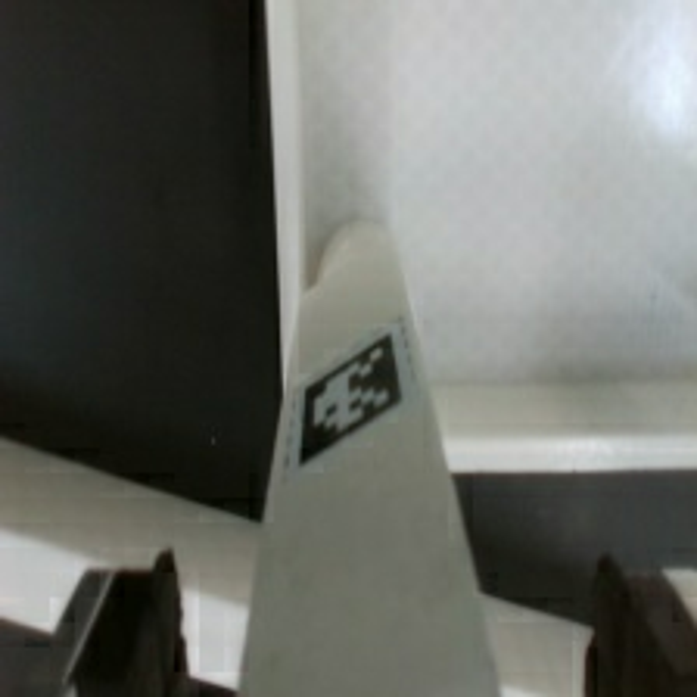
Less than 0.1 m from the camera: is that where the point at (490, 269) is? No
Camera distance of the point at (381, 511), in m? 0.071 m
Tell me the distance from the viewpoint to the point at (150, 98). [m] 0.164 m
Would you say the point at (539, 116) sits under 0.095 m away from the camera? No
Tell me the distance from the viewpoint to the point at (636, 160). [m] 0.169 m
